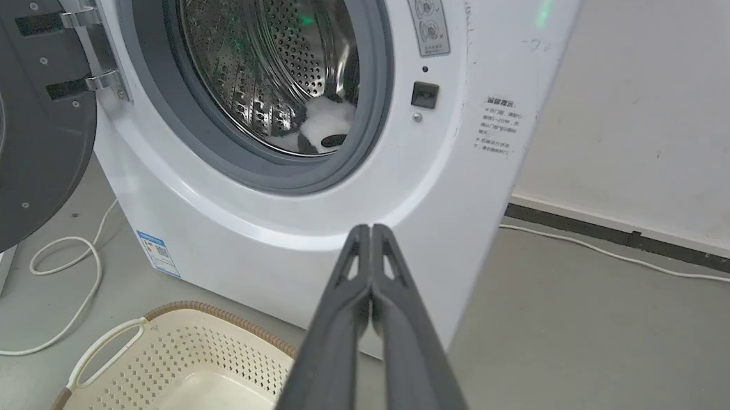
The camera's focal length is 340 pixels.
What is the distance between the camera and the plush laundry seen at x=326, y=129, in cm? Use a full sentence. Seen from the camera, the plush laundry seen at x=326, y=129 lies at a depth of 58.1 cm.
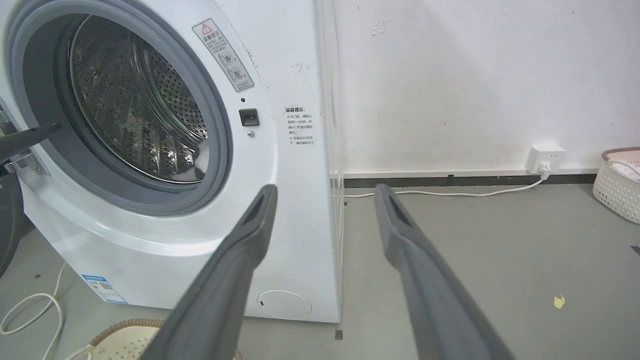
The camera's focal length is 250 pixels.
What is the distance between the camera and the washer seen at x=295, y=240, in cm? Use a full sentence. Seen from the camera, the washer seen at x=295, y=240 lies at a depth of 41.2 cm.
